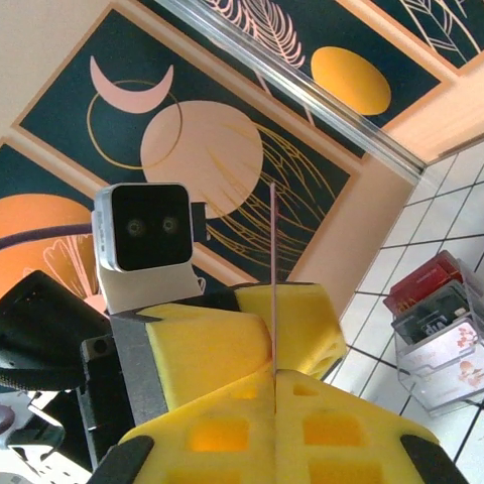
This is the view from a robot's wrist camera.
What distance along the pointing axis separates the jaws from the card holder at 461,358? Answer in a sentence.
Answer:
In the gripper's forward direction, the gap from the tips to the card holder at 461,358 measures 8.4 inches.
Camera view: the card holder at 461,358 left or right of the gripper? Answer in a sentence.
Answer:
With the gripper as reference, the card holder at 461,358 sits to the right.
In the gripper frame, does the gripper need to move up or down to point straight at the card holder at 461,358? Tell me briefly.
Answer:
You'd move down.
